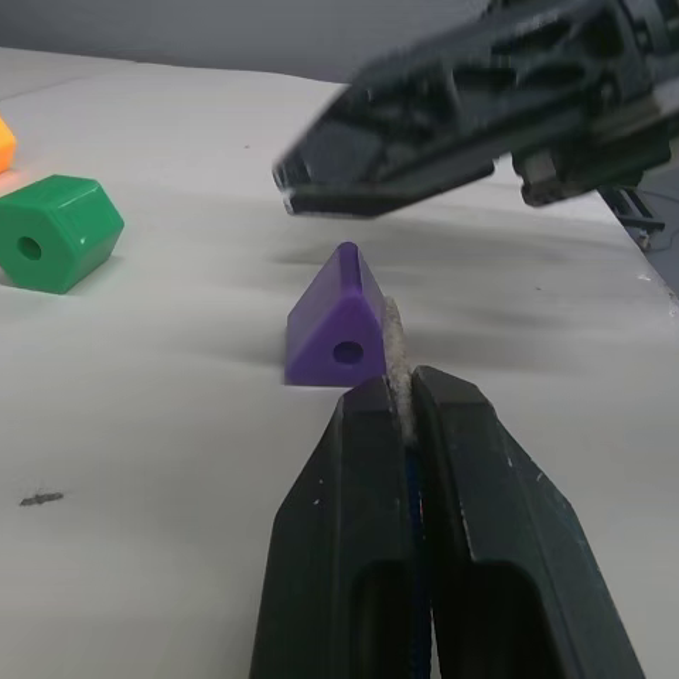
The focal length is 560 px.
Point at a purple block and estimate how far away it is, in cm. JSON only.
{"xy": [340, 317], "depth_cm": 13.5}
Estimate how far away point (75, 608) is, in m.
0.093
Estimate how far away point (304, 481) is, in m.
0.071
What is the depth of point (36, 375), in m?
0.142
